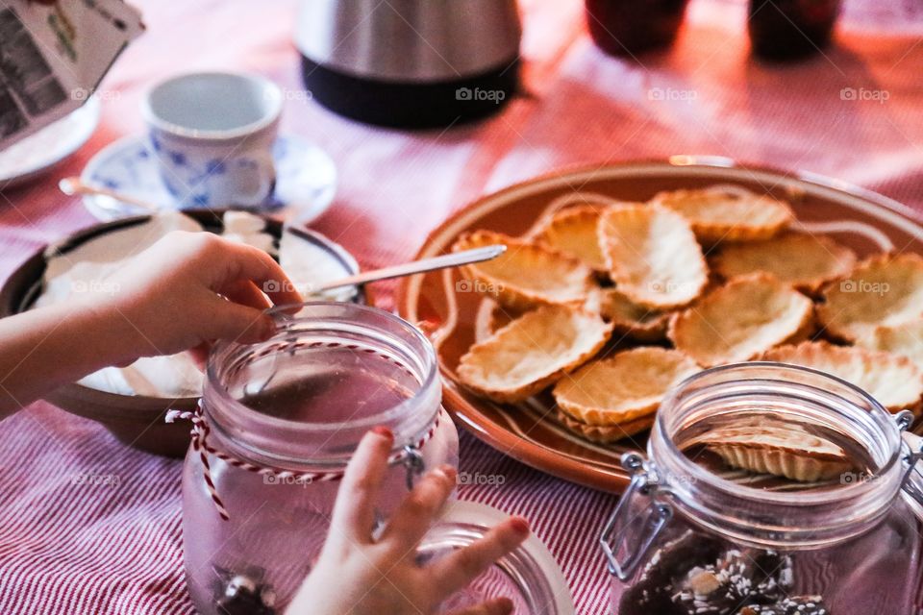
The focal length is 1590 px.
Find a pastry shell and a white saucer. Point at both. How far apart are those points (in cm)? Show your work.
Pastry shell: pixel (532, 352), depth ~ 76.6 cm
White saucer: pixel (147, 184), depth ~ 89.8 cm
Gap in the image plane ~ 23.1 cm
Depth gap = 89.8 - 76.6 = 13.2 cm
Distance = sqrt(gap in the image plane**2 + depth gap**2) = sqrt(23.1**2 + 13.2**2) = 26.6 cm
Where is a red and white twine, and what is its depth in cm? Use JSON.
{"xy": [261, 469], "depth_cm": 59.0}
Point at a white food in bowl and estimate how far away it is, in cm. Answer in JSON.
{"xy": [141, 236], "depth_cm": 79.8}
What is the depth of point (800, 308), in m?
0.79
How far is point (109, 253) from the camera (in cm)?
78.9
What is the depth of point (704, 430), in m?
0.62
